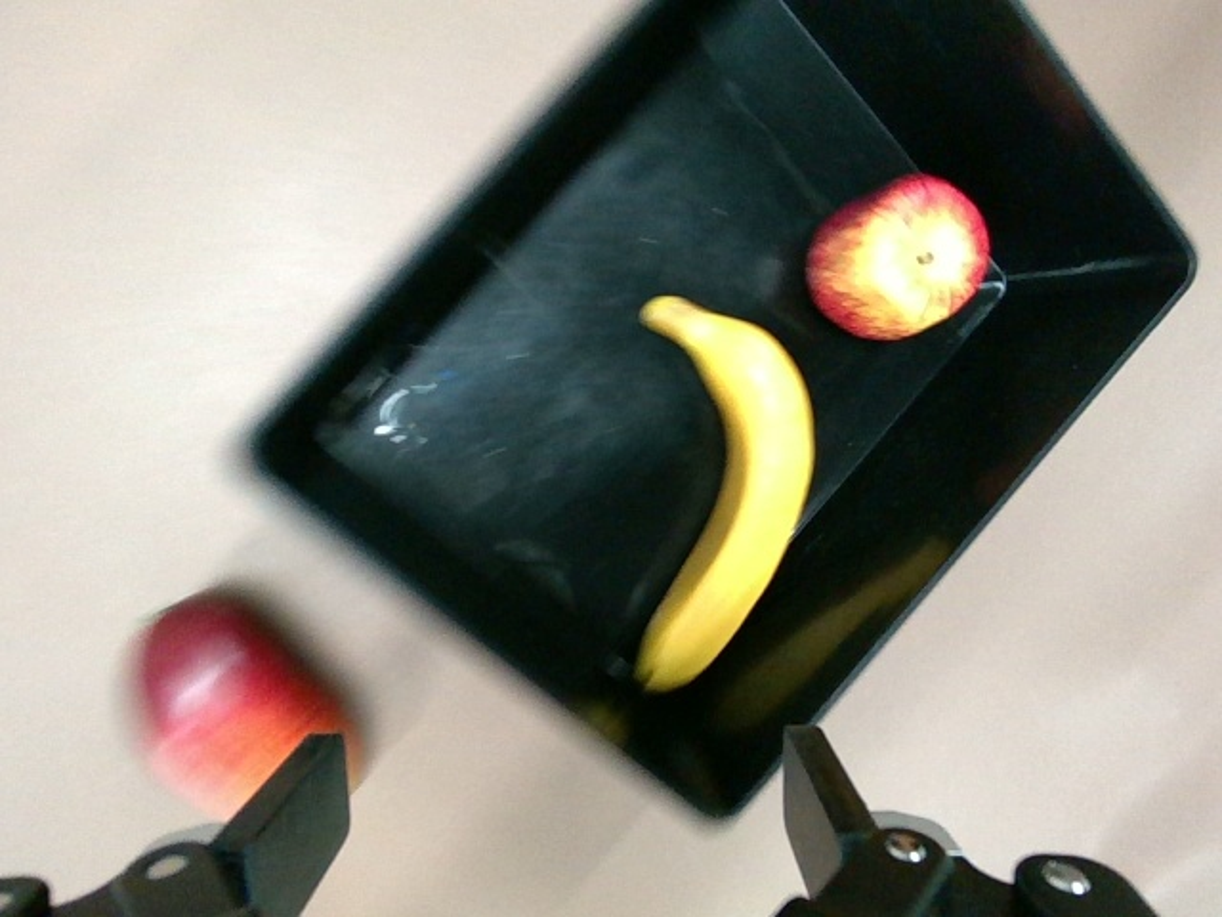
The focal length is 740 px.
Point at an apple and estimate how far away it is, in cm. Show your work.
Position in the image: (898, 258)
Endpoints: (867, 196), (932, 326)
Apparent size = sqrt((932 - 867)^2 + (326 - 196)^2) = 145 px
Physical size ≈ 6.4 cm
Distance from the camera = focal length * physical size / apparent size = 740 * 6.4 / 145 = 32.7 cm
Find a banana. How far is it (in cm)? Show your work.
Position in the image: (753, 381)
Endpoints: (724, 647), (728, 318)
Apparent size = sqrt((728 - 724)^2 + (647 - 318)^2) = 329 px
Physical size ≈ 15.9 cm
Distance from the camera = focal length * physical size / apparent size = 740 * 15.9 / 329 = 35.8 cm
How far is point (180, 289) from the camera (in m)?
0.32
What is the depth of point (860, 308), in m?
0.33
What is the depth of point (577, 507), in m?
0.37
